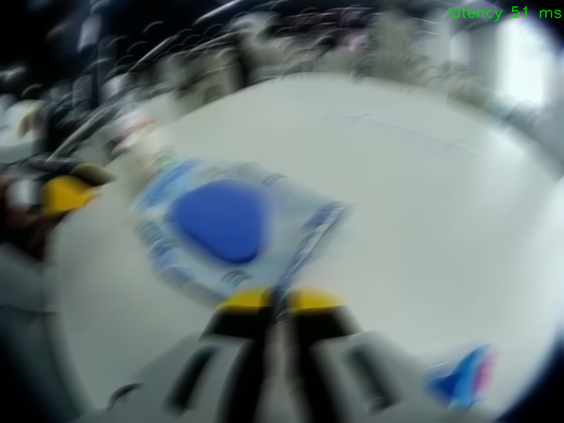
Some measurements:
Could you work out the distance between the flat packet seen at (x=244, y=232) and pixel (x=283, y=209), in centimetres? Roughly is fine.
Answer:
4cm
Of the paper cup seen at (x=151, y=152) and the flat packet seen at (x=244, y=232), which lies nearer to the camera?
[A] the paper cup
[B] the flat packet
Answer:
B
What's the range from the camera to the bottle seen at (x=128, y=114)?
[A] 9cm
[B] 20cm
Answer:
B
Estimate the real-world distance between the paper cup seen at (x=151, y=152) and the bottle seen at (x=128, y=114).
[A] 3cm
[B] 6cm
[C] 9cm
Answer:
C
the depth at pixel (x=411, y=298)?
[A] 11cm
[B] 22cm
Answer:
A
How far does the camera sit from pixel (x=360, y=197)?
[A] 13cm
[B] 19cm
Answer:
B
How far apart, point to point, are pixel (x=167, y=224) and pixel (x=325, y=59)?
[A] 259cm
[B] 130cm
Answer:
A
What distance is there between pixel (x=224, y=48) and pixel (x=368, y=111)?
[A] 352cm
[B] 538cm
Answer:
B
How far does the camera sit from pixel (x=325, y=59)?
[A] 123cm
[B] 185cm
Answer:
B
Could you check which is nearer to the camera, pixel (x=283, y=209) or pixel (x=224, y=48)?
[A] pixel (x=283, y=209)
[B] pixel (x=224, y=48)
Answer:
A
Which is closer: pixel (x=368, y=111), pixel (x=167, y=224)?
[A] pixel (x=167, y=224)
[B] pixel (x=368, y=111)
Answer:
A
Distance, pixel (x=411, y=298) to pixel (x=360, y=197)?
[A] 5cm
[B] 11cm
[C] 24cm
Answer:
B
